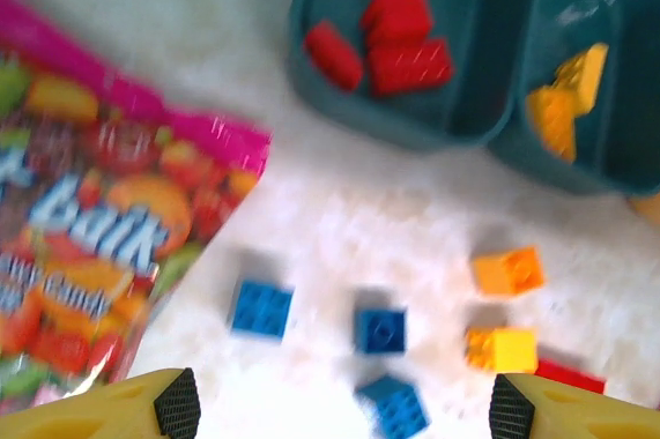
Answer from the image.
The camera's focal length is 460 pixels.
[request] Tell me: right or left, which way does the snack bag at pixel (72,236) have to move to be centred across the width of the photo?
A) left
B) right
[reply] B
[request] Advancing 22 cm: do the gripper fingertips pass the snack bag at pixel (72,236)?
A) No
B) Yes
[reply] B
